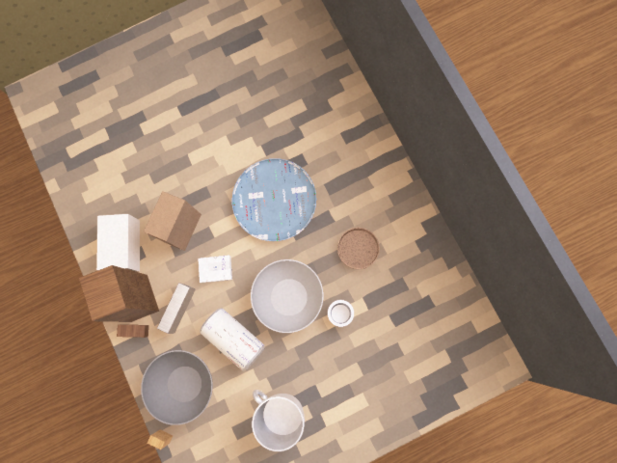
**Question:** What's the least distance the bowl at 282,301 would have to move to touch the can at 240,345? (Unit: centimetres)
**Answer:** 3.6

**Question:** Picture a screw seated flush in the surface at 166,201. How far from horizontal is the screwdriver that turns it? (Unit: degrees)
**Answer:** 90

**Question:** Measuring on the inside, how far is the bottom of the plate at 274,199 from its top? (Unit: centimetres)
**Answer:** 1.6

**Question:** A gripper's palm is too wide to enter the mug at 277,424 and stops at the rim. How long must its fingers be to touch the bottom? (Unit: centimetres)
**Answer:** 10.5

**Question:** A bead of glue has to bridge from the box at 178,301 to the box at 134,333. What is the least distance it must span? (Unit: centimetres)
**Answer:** 3.3

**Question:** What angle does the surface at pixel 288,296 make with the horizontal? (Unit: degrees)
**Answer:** 0

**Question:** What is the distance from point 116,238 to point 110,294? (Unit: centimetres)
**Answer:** 17.6

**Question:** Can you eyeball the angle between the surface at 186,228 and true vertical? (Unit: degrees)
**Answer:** 0

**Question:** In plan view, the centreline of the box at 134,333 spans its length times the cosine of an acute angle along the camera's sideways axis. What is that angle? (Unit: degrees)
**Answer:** 1

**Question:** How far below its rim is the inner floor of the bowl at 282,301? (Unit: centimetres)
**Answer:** 5.6

